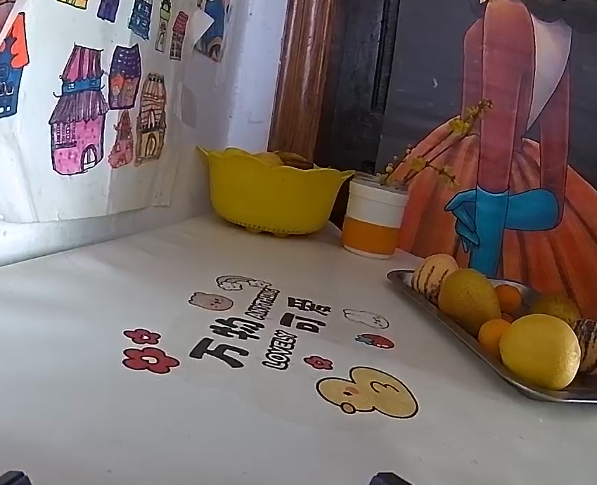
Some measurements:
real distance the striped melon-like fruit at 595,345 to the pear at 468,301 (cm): 11.9
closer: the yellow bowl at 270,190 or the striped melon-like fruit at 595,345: striped melon-like fruit
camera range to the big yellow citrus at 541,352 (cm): 32.5
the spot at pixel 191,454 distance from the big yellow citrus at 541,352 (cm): 25.0
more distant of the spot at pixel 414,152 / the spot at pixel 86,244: spot at pixel 414,152
